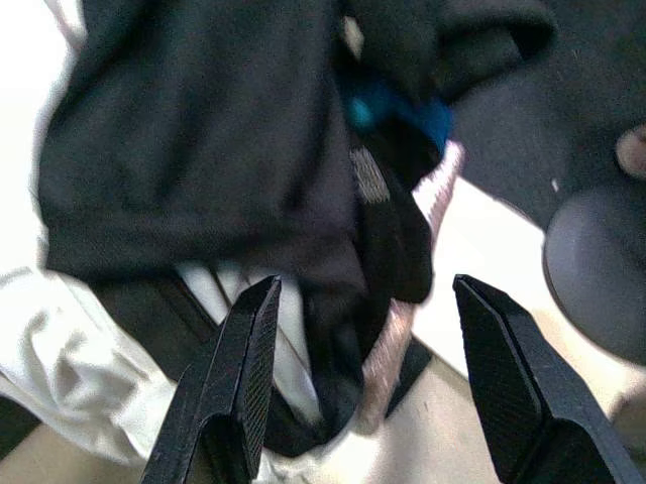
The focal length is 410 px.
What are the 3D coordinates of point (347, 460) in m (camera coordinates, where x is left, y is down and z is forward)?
(-0.041, 0.363, 0.650)

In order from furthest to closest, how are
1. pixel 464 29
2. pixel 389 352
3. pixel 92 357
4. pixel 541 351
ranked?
pixel 389 352 → pixel 92 357 → pixel 464 29 → pixel 541 351

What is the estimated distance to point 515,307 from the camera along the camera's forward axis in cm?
8.9

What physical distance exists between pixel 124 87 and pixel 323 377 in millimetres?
150

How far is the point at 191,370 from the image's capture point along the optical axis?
0.075 m

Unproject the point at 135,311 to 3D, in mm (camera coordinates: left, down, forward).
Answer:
(61, 24, 132)

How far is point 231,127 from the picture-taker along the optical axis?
0.405 feet

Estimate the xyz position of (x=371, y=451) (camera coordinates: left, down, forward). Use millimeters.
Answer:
(-81, 350, 653)

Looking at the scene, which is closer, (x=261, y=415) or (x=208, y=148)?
(x=261, y=415)

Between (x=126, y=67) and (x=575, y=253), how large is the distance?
0.742 m

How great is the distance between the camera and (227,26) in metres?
0.120

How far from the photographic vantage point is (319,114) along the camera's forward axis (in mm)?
125

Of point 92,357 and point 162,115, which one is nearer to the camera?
point 162,115

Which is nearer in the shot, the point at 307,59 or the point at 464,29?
the point at 307,59

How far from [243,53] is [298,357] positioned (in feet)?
0.417

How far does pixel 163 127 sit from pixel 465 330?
102 mm

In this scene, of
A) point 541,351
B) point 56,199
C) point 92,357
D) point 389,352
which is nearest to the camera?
point 541,351

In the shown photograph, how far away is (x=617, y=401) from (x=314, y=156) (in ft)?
2.382

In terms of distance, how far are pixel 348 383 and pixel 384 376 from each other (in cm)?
27.1

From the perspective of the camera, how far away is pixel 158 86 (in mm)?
117

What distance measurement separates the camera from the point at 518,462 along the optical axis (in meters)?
0.075

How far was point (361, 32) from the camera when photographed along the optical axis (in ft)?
0.446

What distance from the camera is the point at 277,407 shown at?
0.185 m
